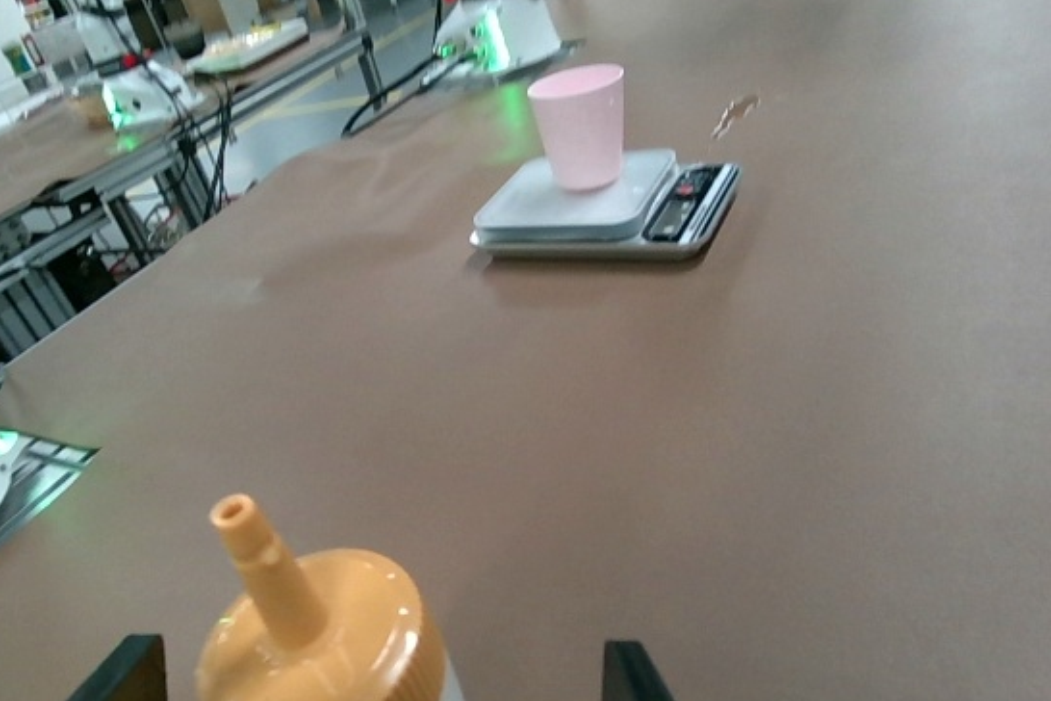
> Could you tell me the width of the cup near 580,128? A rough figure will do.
6 cm
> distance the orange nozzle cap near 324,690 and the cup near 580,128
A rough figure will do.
52 cm
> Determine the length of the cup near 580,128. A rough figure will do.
11 cm
